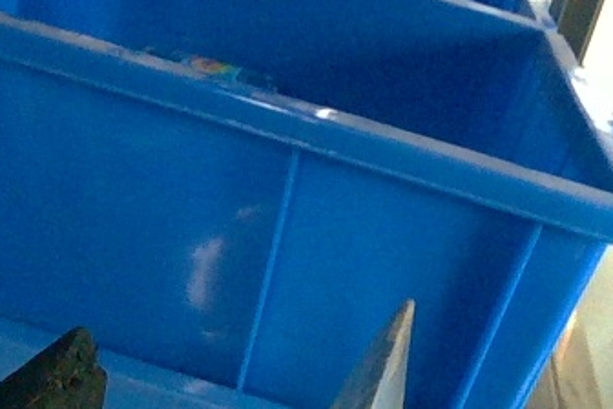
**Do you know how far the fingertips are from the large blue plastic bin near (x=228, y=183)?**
It's 19.5 centimetres.

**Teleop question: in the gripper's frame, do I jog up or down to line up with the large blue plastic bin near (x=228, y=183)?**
It's down in the gripper's frame.

